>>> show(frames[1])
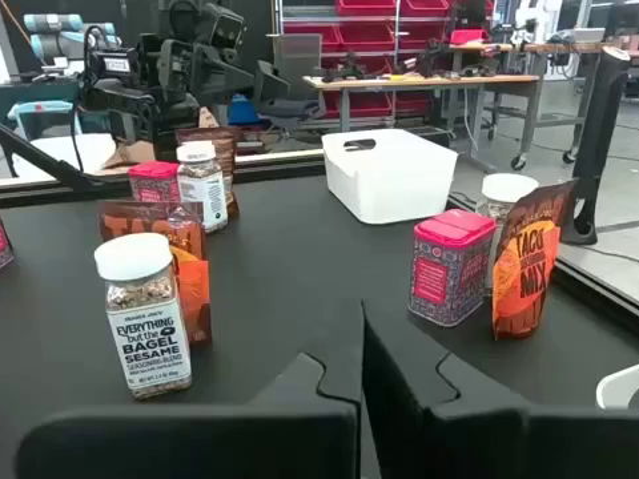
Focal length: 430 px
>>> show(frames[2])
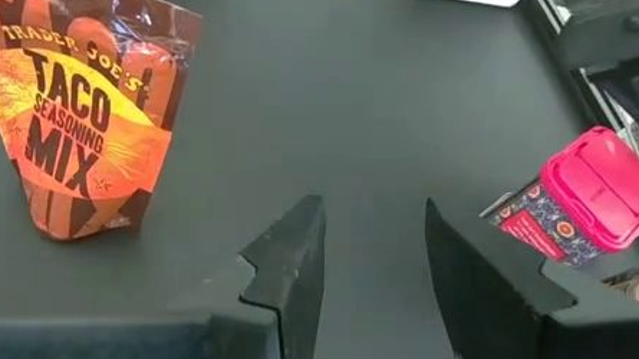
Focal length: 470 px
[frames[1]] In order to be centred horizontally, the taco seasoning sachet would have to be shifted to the left.
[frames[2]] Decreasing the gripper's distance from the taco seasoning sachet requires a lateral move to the left.
